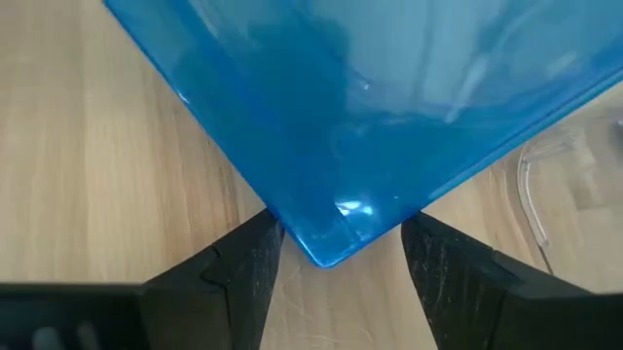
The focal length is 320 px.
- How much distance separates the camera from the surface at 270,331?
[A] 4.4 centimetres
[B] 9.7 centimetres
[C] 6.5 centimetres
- [B] 9.7 centimetres
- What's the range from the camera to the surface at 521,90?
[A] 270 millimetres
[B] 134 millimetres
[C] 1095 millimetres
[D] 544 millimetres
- [B] 134 millimetres
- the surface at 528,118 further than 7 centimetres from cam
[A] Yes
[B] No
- [A] Yes
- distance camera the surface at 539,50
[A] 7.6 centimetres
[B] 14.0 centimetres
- [B] 14.0 centimetres
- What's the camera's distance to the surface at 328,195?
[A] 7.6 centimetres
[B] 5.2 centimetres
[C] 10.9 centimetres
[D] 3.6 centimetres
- [C] 10.9 centimetres
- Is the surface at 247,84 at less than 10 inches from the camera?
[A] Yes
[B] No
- [A] Yes
